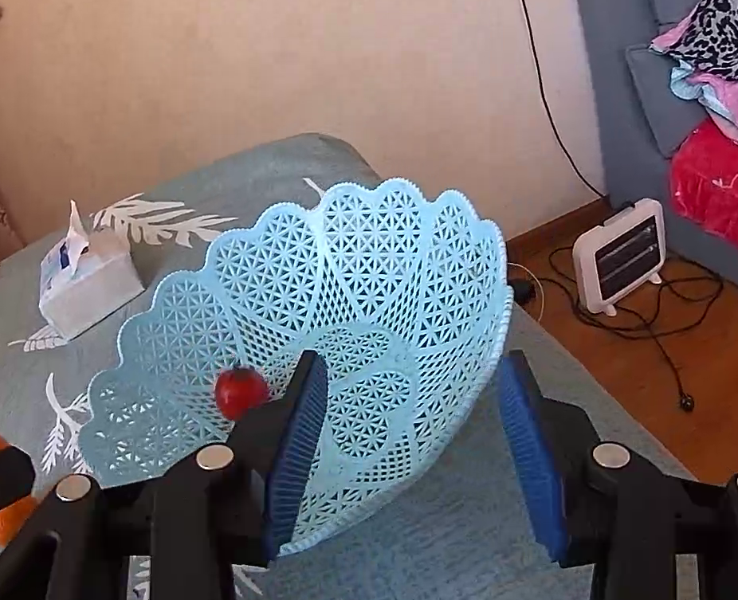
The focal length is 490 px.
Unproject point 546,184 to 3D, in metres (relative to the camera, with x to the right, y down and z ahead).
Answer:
(0.551, -0.354, 1.429)

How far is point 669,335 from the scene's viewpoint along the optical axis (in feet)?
3.525

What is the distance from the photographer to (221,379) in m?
0.235

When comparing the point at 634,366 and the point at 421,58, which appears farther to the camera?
the point at 421,58

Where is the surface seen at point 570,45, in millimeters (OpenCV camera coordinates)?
(591, -743, 1222)

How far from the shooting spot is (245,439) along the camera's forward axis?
0.298 ft

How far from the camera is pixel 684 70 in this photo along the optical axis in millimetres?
968

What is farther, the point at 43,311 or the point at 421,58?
the point at 421,58

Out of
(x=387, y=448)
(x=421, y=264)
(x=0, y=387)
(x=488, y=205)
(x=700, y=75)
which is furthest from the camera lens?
(x=488, y=205)

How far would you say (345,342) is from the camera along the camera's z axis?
26.2 cm

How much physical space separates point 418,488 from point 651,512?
13.1cm

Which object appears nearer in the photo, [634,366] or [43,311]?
[43,311]

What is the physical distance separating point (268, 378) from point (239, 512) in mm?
192

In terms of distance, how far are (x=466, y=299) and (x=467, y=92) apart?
3.845ft

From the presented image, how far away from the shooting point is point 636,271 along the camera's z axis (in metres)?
1.211

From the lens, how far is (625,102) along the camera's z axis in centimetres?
119.6

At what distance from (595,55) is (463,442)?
1417 millimetres

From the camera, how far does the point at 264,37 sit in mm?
1026

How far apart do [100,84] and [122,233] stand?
73.2 cm

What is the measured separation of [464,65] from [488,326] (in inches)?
47.27

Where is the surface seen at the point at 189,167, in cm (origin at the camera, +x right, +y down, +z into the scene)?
(-45.0, -31.6, 112.9)

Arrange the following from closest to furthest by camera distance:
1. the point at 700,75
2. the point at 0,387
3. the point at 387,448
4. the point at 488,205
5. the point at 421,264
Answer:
the point at 387,448, the point at 421,264, the point at 0,387, the point at 700,75, the point at 488,205

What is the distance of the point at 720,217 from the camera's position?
101.3 centimetres
